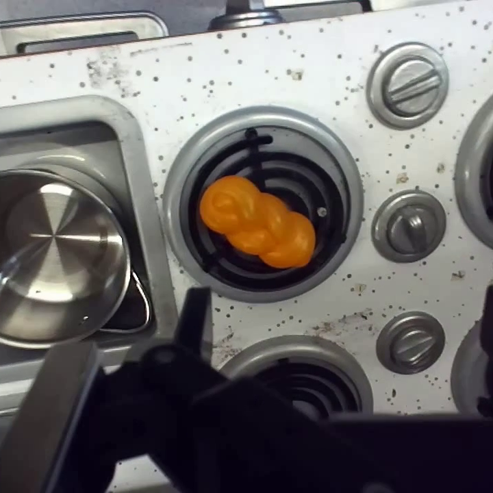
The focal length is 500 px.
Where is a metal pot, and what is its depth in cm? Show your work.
Position in the image: (25, 245)
Endpoints: (0, 171), (35, 347)
Span in pixels = sqrt((35 - 0)**2 + (347 - 171)**2) = 179 px
Actual span ~ 12.2 cm
Distance from the camera = focal length * actual span / span in pixels = 500 * 12.2 / 179 = 34.1 cm
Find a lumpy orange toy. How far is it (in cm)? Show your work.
Position in the image: (268, 231)
Endpoints: (204, 191), (311, 256)
Span in pixels = sqrt((311 - 204)**2 + (256 - 191)**2) = 125 px
Actual span ~ 7.9 cm
Distance from the camera = focal length * actual span / span in pixels = 500 * 7.9 / 125 = 31.6 cm
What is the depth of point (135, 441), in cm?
11.4
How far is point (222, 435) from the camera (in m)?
0.089
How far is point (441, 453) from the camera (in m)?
0.087
